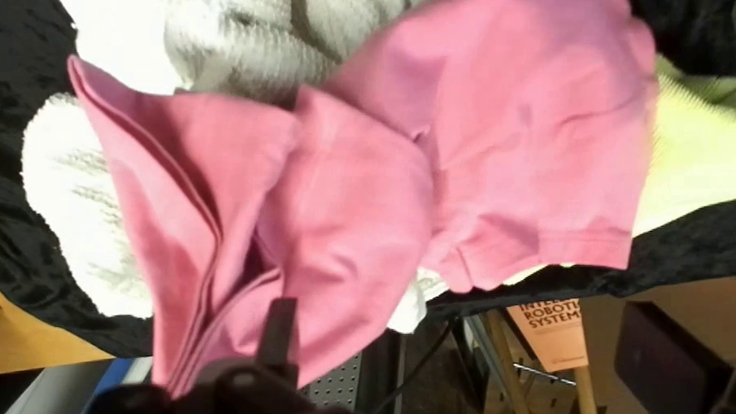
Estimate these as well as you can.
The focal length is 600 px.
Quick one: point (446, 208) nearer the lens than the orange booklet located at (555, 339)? yep
